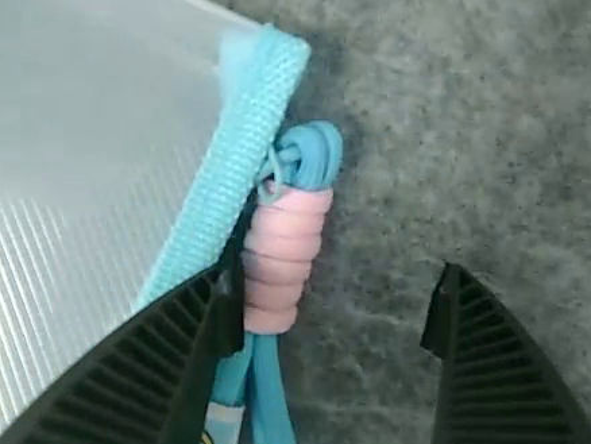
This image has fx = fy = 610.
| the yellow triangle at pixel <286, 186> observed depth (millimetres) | no yellow triangle in this image |
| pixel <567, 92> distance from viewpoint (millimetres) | 143 |
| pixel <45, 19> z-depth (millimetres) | 138 |
